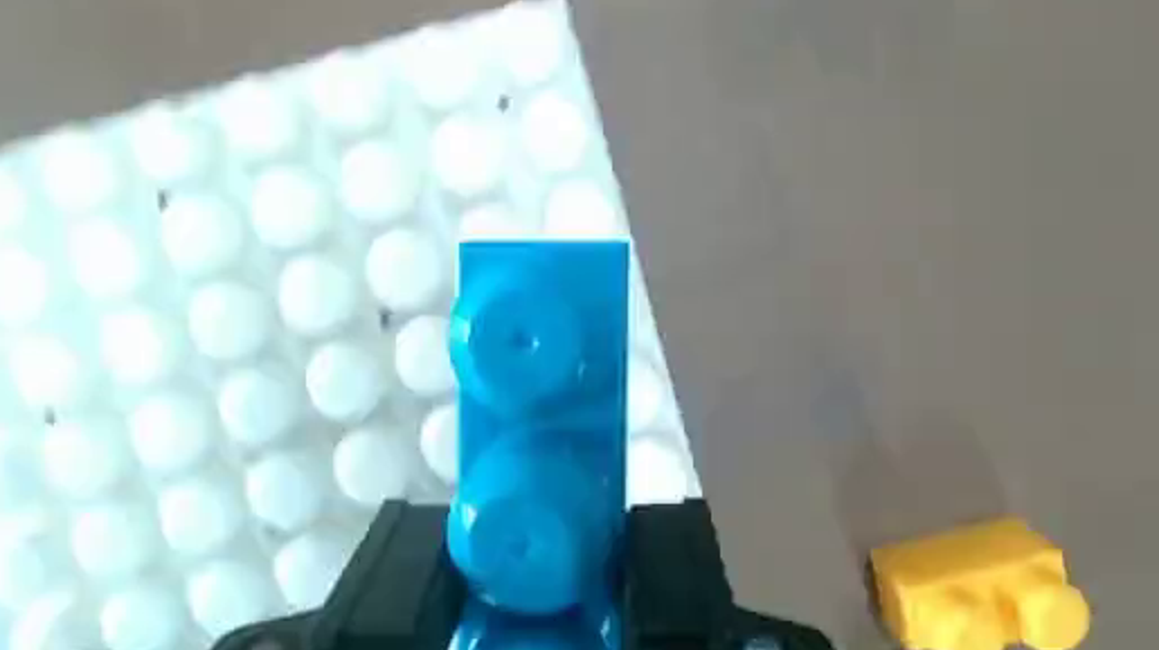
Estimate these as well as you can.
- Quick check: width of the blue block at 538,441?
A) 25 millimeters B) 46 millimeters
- A)
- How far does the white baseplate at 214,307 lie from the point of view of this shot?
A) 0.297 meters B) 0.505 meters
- A)
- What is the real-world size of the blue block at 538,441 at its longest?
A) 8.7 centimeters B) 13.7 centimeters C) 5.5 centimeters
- C)
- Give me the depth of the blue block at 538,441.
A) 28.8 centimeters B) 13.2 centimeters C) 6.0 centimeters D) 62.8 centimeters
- B)
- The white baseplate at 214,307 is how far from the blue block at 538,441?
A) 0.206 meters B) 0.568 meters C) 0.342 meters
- A)
